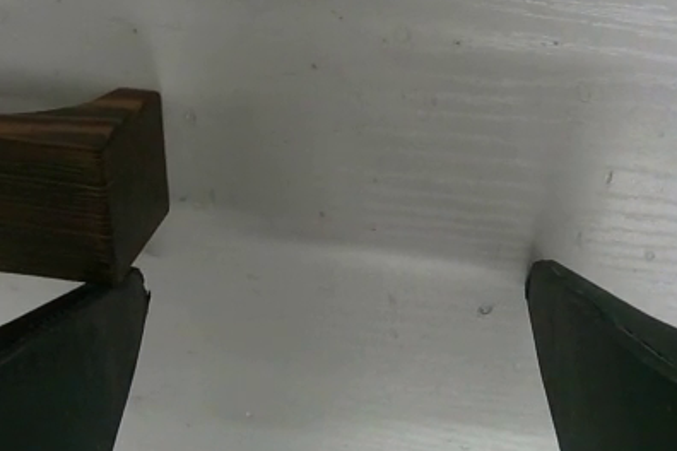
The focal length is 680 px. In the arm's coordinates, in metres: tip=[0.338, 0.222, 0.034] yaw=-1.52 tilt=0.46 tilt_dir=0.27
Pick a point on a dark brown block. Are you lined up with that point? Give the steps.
Dark brown block: at (53, 193)
Going straight down, the gripper lands at: (339, 260)
Offset right in the picture ≈ -0.046 m
Offset up in the picture ≈ 0.030 m
Picture right, in the arm's axes = (cos(yaw), sin(yaw)) = (cos(-1.52), sin(-1.52)) = (0.051, -0.999)
Picture up, in the arm's axes = (-sin(yaw), cos(yaw)) = (0.999, 0.051)
Move = offset right · picture right + offset up · picture up = -0.046 · (0.051, -0.999) + 0.030 · (0.999, 0.051) = (0.028, 0.047) m
Goal = tip + move = (0.338, 0.222) + (0.028, 0.047) = (0.366, 0.269) m
Distance to move = √(0.028² + 0.047²) = 0.055 m
Lined up (within 0.02 m)? 0.055 ≥ 0.02, so no
